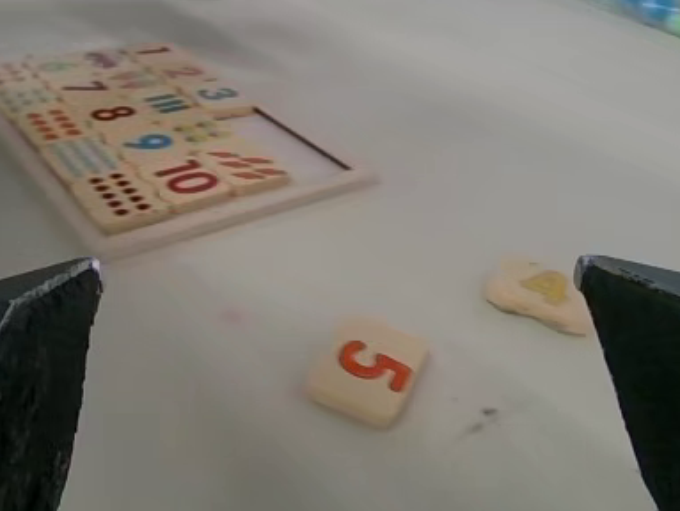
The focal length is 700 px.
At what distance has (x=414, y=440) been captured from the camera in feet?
0.614

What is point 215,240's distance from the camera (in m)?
0.250

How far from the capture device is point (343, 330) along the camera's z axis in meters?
0.216

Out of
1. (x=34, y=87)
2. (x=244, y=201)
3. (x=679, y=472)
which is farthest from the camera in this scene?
(x=34, y=87)

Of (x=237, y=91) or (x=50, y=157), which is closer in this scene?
(x=50, y=157)

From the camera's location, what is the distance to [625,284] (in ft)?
0.308

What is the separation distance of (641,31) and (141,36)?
425mm

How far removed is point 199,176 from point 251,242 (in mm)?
47

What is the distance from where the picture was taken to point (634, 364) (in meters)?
0.092

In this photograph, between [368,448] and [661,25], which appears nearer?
[368,448]

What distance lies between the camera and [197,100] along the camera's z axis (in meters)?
0.348

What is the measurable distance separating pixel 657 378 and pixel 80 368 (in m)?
0.073

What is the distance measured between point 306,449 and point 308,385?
0.072 ft

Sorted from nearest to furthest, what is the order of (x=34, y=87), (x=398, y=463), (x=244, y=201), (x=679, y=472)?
(x=679, y=472)
(x=398, y=463)
(x=244, y=201)
(x=34, y=87)

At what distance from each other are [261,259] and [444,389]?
80 millimetres

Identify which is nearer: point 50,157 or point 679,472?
point 679,472

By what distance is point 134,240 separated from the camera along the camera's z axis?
0.786ft

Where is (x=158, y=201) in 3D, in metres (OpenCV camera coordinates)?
(-0.070, -0.021, 0.257)

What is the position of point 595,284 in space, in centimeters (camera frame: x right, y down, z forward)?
(3.6, 0.4, 10.2)

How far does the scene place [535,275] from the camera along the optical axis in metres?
0.257

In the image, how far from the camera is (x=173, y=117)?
1.072 feet

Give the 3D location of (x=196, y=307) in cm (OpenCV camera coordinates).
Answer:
(-4.7, 1.6, 21.8)

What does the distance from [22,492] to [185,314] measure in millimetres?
146
